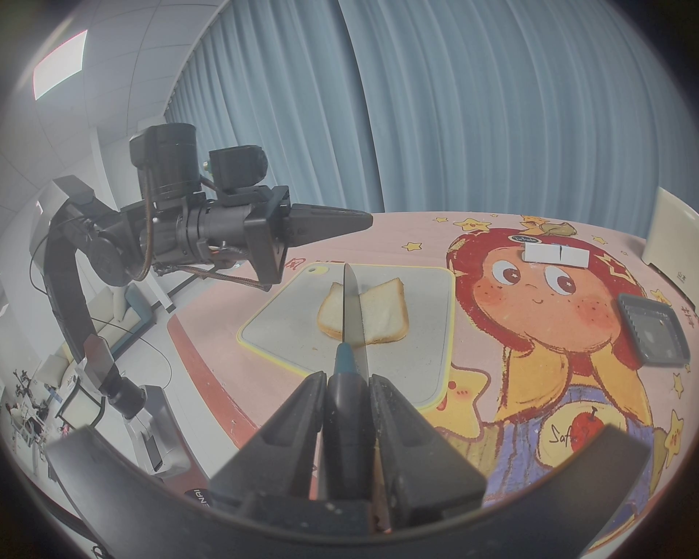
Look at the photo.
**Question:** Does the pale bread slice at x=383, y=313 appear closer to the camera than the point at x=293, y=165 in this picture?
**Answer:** Yes.

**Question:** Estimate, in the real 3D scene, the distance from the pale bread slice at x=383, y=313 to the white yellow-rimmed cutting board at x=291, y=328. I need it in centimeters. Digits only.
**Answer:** 11.1

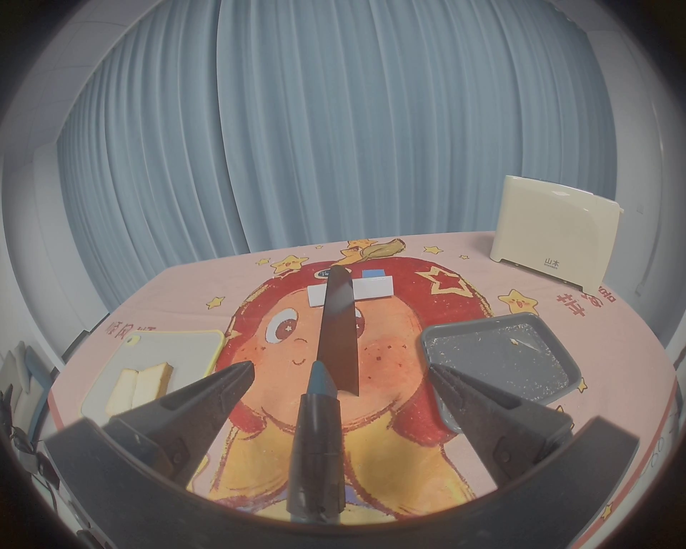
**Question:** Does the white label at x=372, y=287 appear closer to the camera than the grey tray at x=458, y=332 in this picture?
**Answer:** No.

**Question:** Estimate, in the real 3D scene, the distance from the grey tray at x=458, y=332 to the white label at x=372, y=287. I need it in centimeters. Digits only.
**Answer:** 11.9

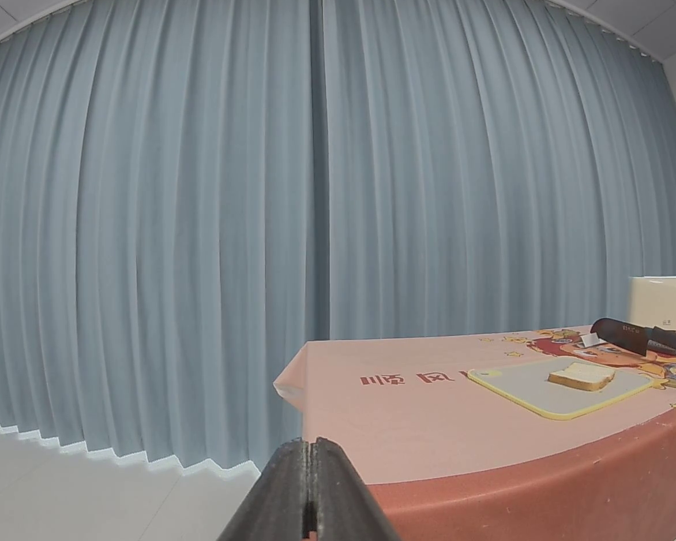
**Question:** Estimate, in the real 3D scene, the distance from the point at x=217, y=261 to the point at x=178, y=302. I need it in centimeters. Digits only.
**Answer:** 26.3

